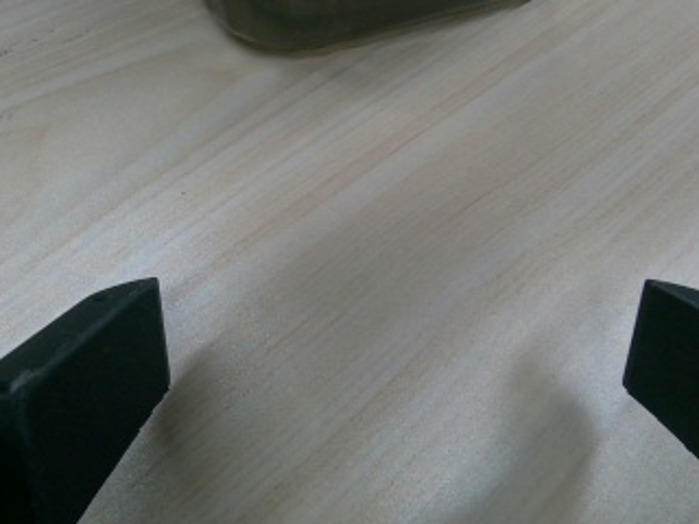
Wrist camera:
please estimate depth for the point at (x=566, y=112)
(in millimetres) Format: JSON
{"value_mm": 145}

Distance of the point at (x=403, y=182) from the lens, in millimetres? Format: JSON
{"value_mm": 130}

The point at (x=184, y=105) and the point at (x=496, y=439): which one is nearer to the camera? Format: JSON
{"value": "point at (x=496, y=439)"}

How far back from the lens is the point at (x=455, y=459), in millimetres? Format: JSON
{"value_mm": 101}

Find the distance between the point at (x=676, y=479) and the camera. (in millimetres) Format: JSON
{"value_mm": 102}

What depth would a depth sensor at the camera report for the point at (x=285, y=239), in millimetres? Format: JSON
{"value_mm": 121}

how far apart the point at (x=285, y=239) and the point at (x=184, y=105)
(in millimetres) Format: JSON
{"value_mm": 52}

